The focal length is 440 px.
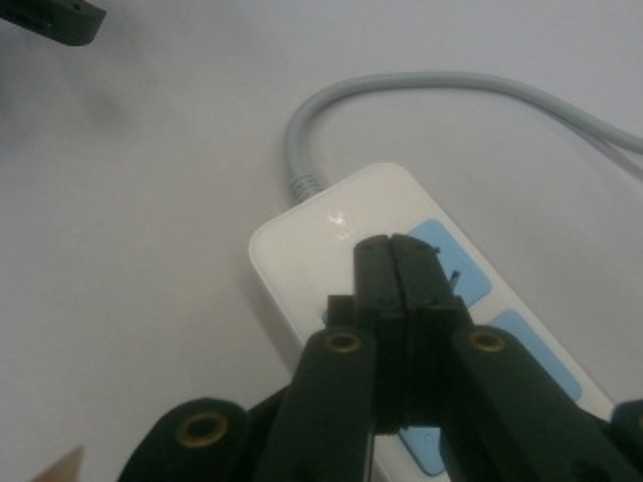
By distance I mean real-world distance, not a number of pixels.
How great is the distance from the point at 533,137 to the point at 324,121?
0.10 meters

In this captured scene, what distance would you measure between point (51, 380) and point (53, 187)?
87 millimetres

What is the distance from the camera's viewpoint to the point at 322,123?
0.706 feet

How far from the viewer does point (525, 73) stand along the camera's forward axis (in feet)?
0.73

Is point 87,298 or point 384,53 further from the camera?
point 384,53

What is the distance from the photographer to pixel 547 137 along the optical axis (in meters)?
0.21

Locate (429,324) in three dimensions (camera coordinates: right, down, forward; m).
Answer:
(0.020, 0.015, 0.080)

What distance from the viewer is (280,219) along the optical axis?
162 mm

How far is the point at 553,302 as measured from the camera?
0.17 m

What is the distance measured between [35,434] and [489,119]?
0.23m

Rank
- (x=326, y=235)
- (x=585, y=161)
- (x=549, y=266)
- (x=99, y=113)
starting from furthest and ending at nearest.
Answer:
1. (x=99, y=113)
2. (x=585, y=161)
3. (x=549, y=266)
4. (x=326, y=235)

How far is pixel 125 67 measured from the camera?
0.773ft

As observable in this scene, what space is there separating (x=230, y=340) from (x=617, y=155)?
19.7 cm

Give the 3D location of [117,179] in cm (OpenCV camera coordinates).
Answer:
(-9.3, -2.8, 20.5)

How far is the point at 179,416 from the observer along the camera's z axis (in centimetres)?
6.1

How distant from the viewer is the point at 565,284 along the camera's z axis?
175 millimetres

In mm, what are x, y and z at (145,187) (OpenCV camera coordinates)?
(-79, -24, 203)

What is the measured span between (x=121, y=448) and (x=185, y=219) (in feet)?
0.30

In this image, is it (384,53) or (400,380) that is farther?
(384,53)

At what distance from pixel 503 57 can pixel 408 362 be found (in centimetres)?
21.0

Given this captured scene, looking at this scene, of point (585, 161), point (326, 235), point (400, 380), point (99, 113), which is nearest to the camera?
point (400, 380)

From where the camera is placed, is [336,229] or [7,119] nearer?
[336,229]

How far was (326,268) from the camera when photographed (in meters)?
0.15
